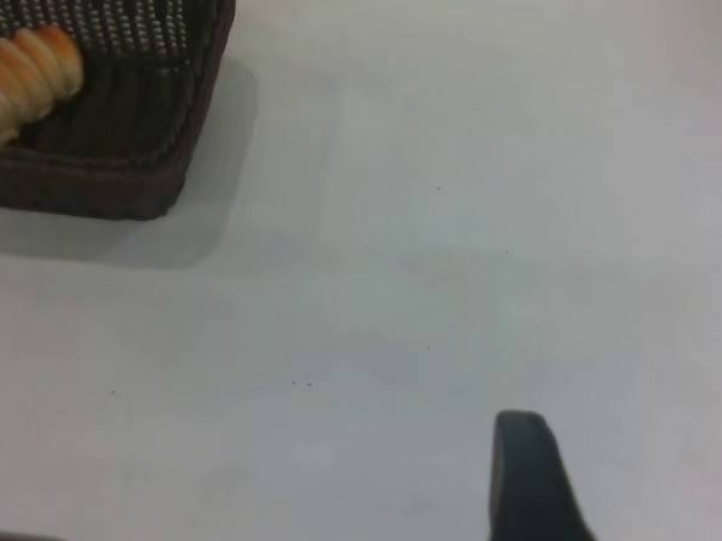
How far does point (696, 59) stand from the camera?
2.056 ft

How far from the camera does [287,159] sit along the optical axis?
55.1 centimetres

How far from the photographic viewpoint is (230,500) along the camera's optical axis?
1.371 ft

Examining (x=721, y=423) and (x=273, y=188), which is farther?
(x=273, y=188)

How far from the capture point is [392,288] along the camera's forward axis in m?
0.496

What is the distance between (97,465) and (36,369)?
2.98 inches

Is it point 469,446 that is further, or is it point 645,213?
point 645,213

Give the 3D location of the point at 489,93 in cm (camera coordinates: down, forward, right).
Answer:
(-14.1, 59.6, 10.2)

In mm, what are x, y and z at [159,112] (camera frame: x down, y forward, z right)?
(-117, 556, -149)

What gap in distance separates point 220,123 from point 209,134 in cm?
1.3

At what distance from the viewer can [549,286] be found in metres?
0.503

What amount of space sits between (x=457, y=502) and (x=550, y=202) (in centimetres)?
23.2

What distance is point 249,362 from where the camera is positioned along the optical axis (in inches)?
18.23

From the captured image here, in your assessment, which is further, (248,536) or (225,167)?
(225,167)

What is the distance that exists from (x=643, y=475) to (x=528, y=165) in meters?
0.237

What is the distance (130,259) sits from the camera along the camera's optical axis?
49.9 cm

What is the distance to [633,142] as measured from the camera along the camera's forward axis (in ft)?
1.887

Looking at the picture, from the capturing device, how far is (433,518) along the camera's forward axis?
1.370ft

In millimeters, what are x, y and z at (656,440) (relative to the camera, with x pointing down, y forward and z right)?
(102, 448, 177)

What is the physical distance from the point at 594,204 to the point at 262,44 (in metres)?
0.294

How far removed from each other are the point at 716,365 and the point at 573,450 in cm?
11.5
